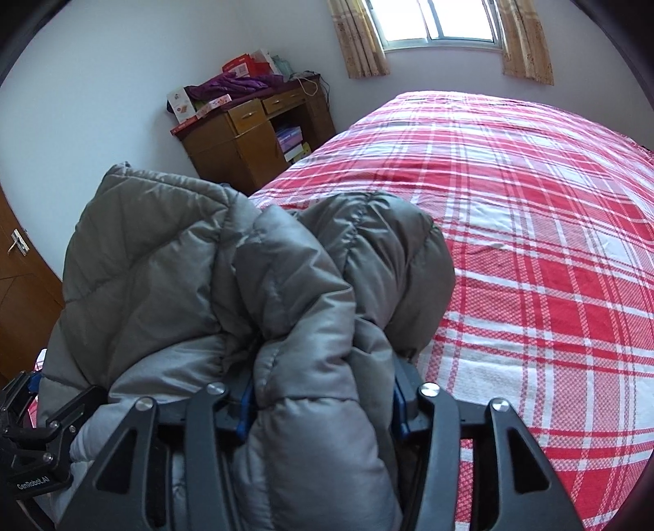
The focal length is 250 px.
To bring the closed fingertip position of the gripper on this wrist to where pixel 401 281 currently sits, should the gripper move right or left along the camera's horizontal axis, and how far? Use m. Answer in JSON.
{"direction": "right", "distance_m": 0.037}

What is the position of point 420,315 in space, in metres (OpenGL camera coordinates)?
(0.051, -0.018, -0.118)

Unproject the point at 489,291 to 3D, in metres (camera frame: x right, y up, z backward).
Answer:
(0.121, -0.009, -0.147)

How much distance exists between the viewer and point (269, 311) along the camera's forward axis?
3.85 inches

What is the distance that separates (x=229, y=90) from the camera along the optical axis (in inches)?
43.93

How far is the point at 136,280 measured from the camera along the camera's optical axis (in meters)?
0.12

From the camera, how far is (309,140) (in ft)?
6.04

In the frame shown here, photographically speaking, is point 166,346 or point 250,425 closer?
point 250,425

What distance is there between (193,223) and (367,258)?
0.312 ft

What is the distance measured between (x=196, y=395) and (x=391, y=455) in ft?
0.23

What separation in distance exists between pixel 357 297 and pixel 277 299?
1.24 inches

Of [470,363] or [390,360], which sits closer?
[390,360]

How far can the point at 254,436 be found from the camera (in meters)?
0.07

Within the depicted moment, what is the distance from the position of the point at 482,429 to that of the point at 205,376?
0.394ft

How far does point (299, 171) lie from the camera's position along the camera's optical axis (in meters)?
0.40

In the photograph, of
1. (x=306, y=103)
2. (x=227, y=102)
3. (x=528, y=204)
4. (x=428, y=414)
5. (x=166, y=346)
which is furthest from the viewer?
(x=306, y=103)

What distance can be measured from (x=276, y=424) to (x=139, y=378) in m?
0.09

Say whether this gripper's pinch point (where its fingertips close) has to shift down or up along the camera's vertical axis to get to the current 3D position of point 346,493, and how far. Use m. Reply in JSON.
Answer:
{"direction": "down", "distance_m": 0.021}

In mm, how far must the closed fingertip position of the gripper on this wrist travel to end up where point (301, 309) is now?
45

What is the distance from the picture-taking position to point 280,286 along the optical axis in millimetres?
98

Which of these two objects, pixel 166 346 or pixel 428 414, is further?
pixel 166 346

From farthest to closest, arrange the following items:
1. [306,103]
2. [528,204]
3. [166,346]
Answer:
[306,103], [528,204], [166,346]

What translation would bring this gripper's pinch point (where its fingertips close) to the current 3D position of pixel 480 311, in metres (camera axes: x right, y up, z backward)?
(0.106, 0.015, -0.012)

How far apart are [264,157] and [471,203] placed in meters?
1.44

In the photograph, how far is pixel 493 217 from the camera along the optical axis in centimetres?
19.1

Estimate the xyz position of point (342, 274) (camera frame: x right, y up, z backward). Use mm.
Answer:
(10, 2, -103)

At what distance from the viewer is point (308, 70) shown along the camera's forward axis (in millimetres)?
1631
